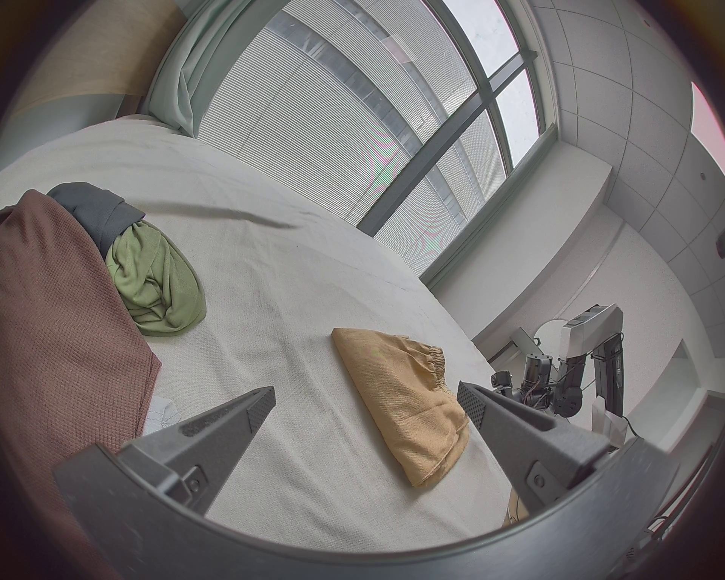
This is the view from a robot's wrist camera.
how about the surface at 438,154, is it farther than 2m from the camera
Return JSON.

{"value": false}

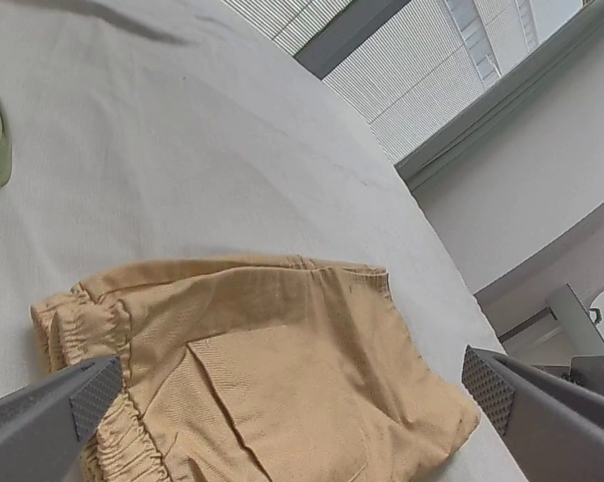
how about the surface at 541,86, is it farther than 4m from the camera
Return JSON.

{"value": false}

